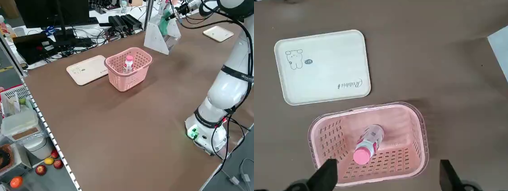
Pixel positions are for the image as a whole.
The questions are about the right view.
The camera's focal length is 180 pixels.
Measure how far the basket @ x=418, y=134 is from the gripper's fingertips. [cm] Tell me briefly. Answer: Distance from the fingertips to the basket @ x=418, y=134: 29.3 cm.
